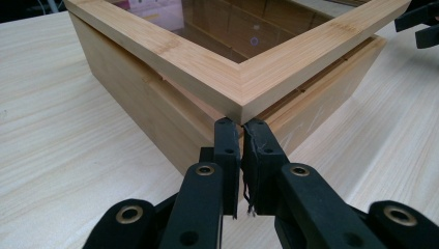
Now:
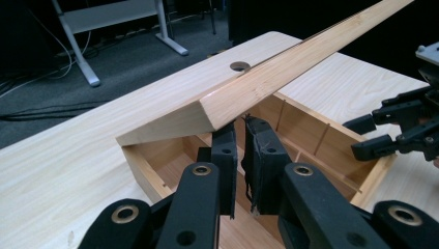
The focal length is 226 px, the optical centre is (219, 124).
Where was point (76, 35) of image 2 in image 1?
out of view
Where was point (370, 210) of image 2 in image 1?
[351, 110]
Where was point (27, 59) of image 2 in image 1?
out of view
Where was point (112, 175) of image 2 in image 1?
[64, 67]
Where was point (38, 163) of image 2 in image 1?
out of view
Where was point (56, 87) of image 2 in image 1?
hidden
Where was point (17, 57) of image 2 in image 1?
out of view
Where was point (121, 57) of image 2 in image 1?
hidden
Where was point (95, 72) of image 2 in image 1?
hidden
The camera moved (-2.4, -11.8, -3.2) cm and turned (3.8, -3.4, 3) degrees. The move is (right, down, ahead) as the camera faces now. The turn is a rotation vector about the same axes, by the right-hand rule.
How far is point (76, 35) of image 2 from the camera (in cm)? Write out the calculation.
In image 1: out of view, so can't triangulate
Estimated depth ~ 193.9 cm
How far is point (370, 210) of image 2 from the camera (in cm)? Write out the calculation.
In image 1: (351, 110)
Lens distortion: small
With the camera's turn undone = (351, 110) rotated by (-3.8, 3.4, -3) degrees = (369, 117)
Shift in y = 117 - 210 = -93 px
Pixels from centre = 117 - 124 = -7 px
Depth = (focal length * move down - pixels from centre * move ahead) / shift = (226 * (-11.8) - (-7) * (-3.2)) / (-93) = (-2666.8 - 22.4) / (-93) = -2689.2 / (-93) = 28.9 cm
